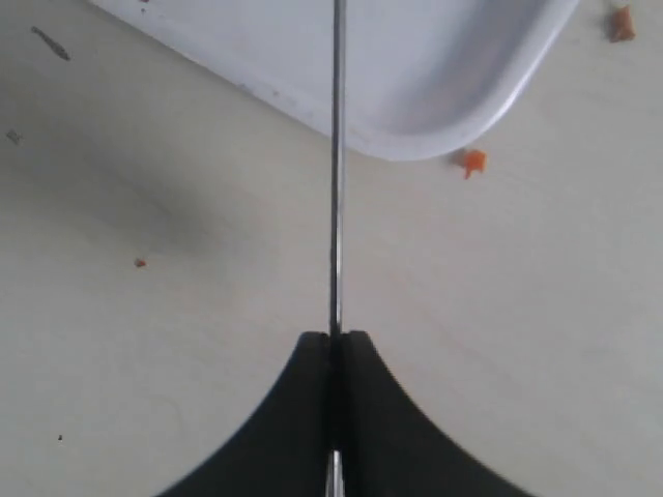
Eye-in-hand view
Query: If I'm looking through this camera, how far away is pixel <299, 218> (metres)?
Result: approx. 0.153 m
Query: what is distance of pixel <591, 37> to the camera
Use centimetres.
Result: approx. 13.0 cm
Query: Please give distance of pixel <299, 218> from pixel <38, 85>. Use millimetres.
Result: approx. 89 mm
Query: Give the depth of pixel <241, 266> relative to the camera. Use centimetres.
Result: approx. 15.9 cm
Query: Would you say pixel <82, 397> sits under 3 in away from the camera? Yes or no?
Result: no
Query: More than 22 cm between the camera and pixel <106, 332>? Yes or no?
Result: no
